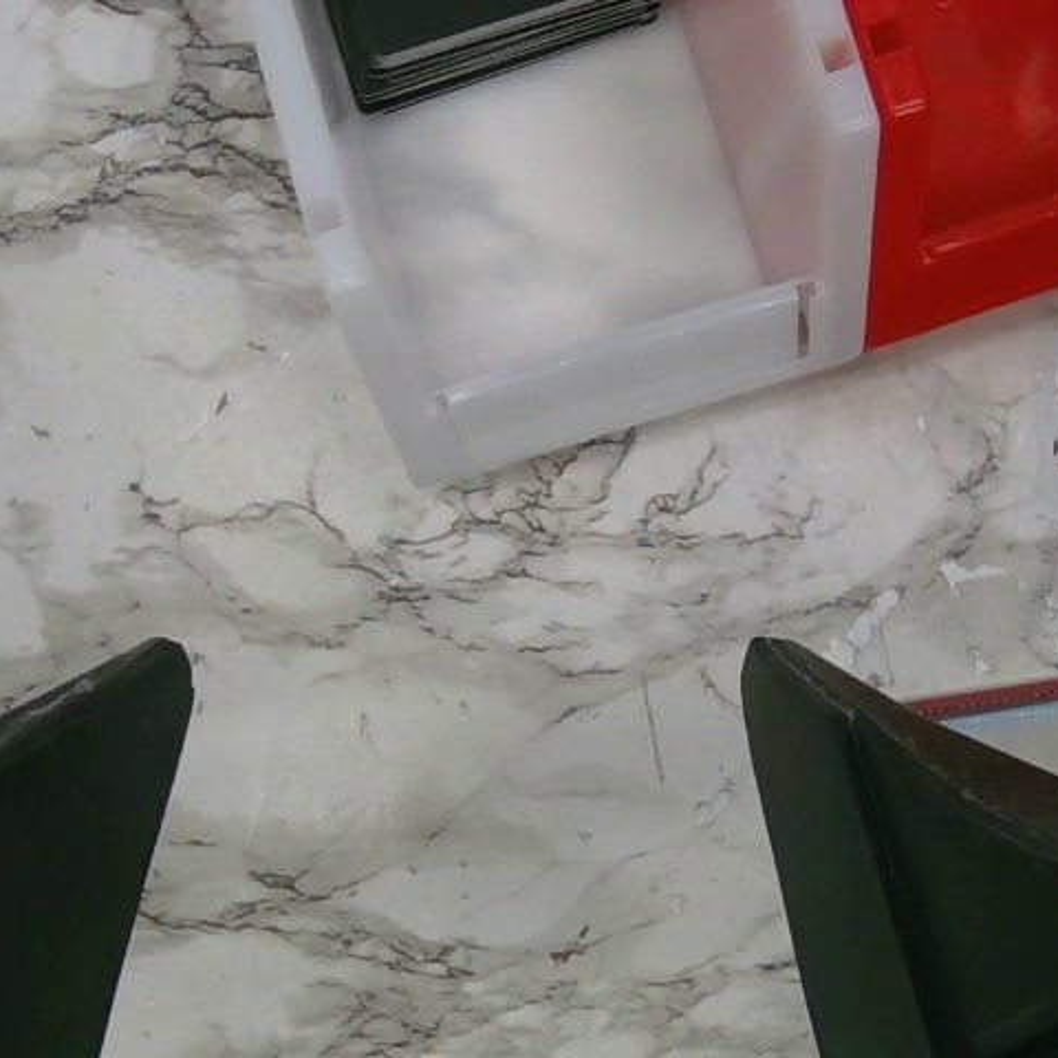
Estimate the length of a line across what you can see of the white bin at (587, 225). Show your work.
Real size ≈ 11.8 cm
Edges: (318, 251), (867, 86)
Size in the image = √((867 − 318)² + (251 − 86)²) = 573 px
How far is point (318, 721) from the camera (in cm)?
27.9
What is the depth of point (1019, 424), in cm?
27.0
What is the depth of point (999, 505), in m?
0.271
